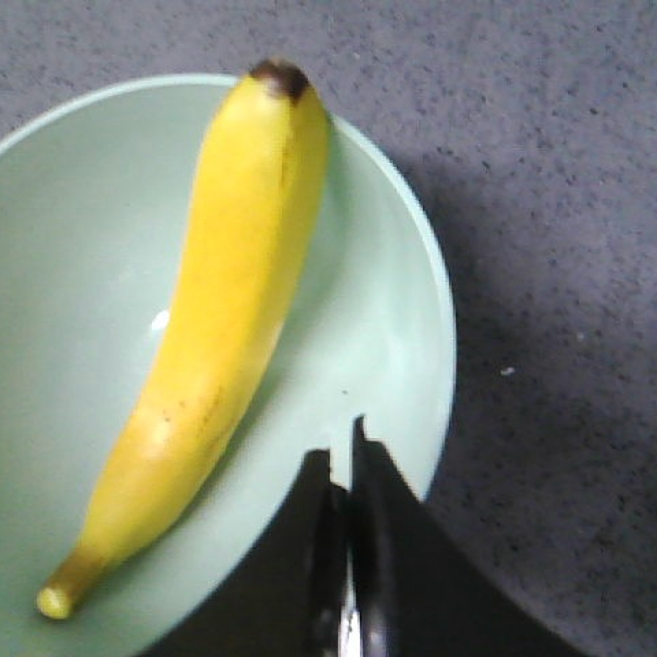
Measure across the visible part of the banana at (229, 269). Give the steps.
Actual size: about 17.3 cm
Edges: (124, 560), (302, 71)
Apparent size = sqrt((302 - 124)^2 + (560 - 71)^2) = 520 px
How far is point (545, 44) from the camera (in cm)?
31.0
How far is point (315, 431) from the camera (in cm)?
26.6
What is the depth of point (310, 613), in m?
0.068
